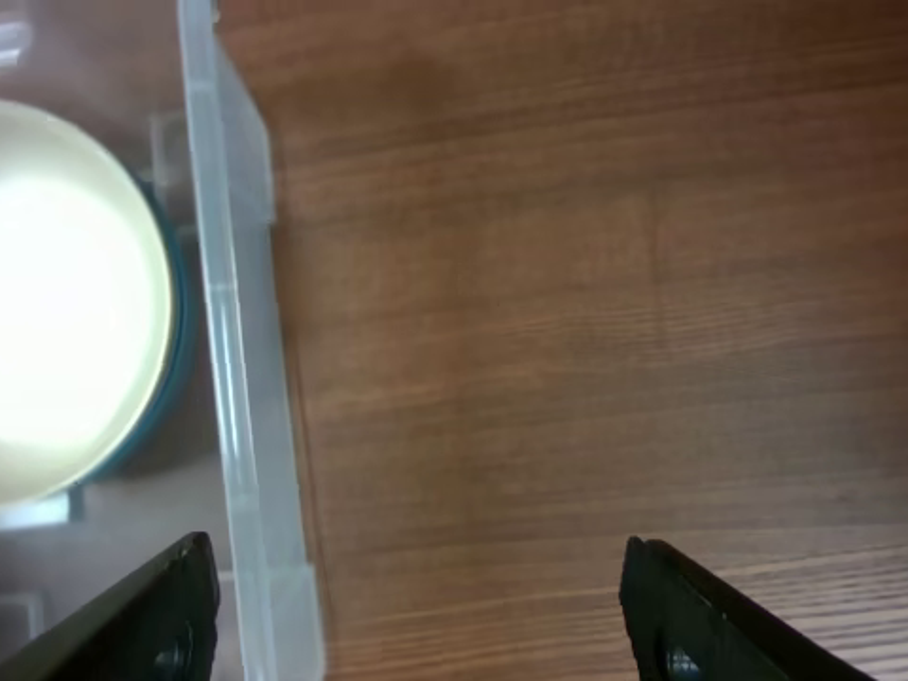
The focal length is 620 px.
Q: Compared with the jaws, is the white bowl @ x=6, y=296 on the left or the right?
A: left
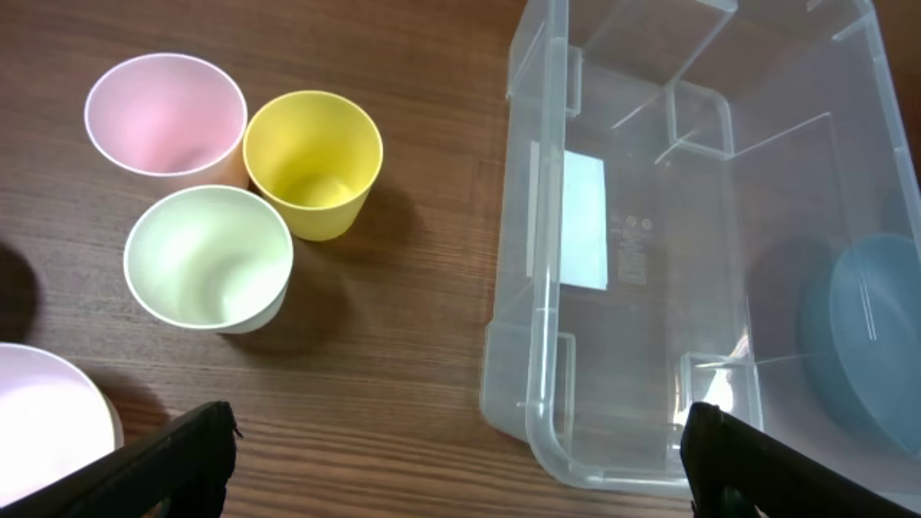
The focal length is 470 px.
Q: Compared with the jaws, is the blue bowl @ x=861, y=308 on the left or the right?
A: right
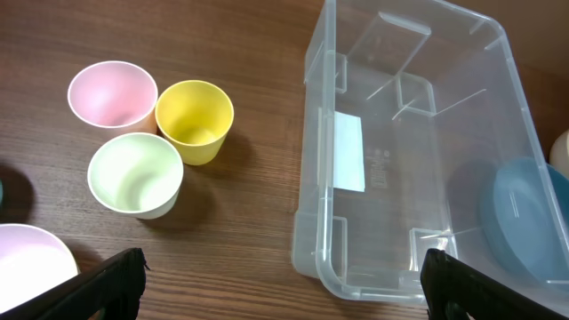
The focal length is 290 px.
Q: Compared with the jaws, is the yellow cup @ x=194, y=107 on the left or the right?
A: left
